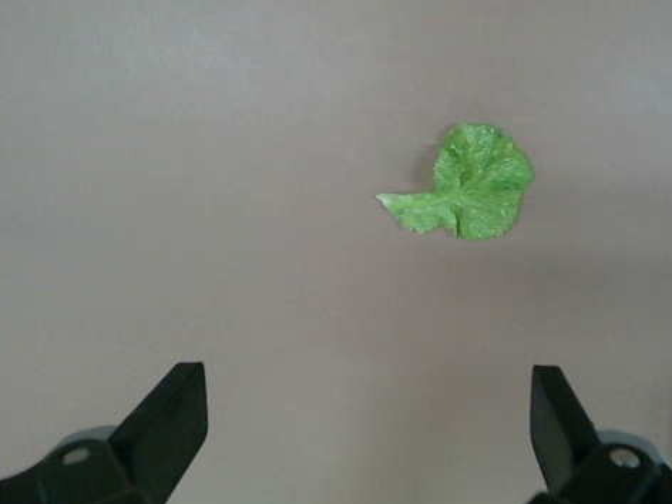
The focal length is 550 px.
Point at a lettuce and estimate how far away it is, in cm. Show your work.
Pixel: (467, 182)
Edge pixels: (420, 233), (518, 145)
Size in the image = √((518 - 420)² + (233 - 145)²) = 132 px
Physical size ≈ 14.6 cm
Depth = focal length · physical size / size in the image = 550 · 14.6 / 132 = 60.8 cm
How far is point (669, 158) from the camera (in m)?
0.622
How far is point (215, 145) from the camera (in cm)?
61.8
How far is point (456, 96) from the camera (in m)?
0.612
